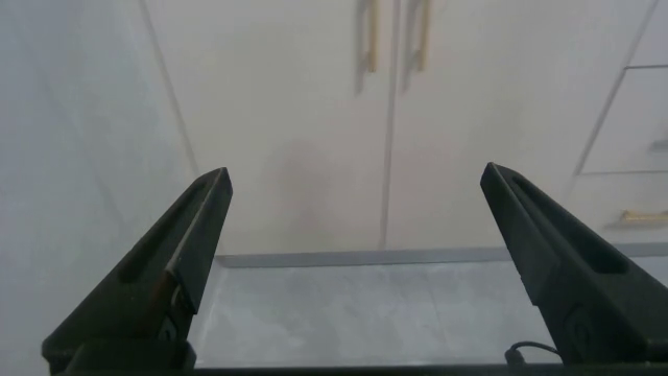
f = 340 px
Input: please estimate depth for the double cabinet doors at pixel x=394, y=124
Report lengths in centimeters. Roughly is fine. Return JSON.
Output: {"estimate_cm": 65}
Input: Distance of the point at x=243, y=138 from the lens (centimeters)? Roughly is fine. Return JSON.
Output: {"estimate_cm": 66}
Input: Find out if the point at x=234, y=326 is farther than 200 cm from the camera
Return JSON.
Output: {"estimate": false}
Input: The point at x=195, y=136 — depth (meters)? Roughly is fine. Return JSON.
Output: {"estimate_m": 0.65}
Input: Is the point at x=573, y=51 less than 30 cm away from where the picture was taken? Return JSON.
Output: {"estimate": false}
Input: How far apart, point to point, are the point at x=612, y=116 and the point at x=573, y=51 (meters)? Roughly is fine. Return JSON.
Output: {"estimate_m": 0.17}
